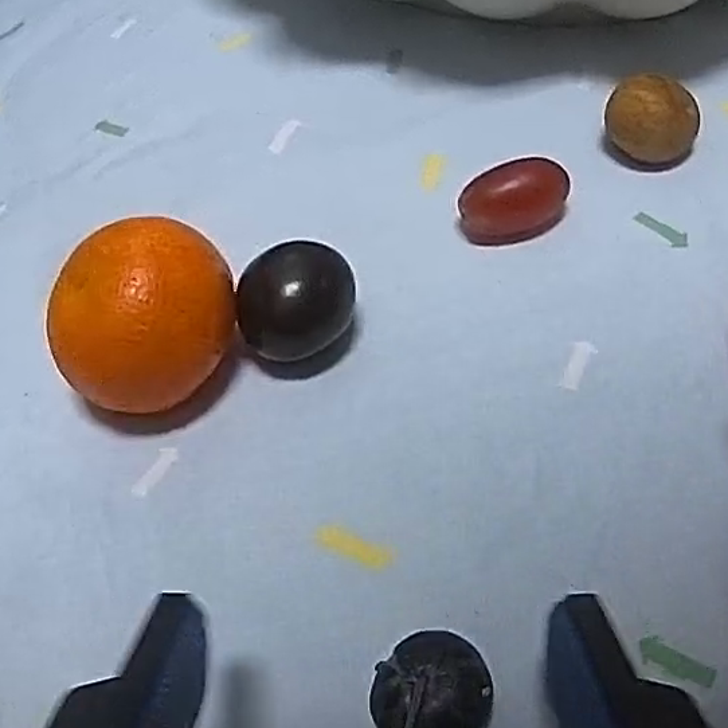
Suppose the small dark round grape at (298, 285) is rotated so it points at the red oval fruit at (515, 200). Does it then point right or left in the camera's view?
right
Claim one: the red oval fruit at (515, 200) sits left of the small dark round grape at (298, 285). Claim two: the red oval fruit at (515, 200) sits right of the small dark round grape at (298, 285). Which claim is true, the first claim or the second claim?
the second claim
